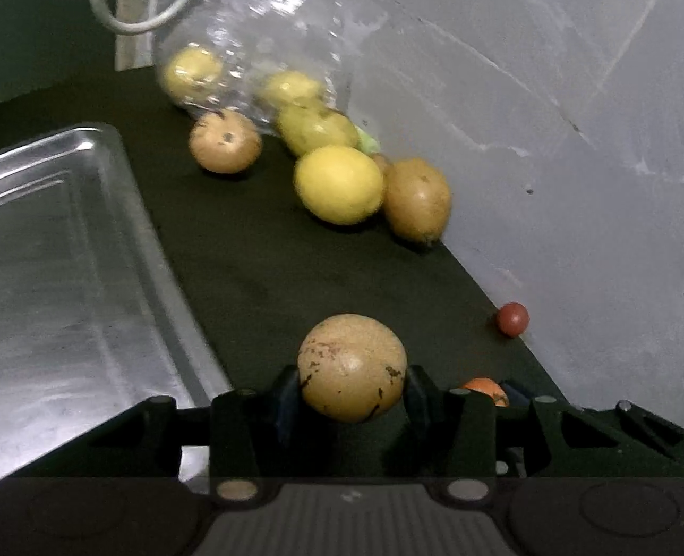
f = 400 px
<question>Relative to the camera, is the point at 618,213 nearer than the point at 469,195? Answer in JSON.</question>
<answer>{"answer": true}</answer>
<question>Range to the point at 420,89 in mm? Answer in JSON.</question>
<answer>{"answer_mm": 279}</answer>
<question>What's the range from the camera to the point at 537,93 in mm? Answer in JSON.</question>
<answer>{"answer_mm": 207}</answer>
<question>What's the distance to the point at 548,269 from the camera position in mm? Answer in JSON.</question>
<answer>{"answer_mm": 244}</answer>
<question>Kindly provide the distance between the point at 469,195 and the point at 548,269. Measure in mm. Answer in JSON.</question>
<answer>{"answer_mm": 81}</answer>
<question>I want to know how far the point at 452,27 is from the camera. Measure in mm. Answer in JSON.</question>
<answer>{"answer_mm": 233}</answer>
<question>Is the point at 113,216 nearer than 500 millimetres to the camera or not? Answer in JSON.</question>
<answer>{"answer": true}</answer>
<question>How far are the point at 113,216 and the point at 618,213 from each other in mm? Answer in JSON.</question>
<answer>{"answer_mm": 324}</answer>
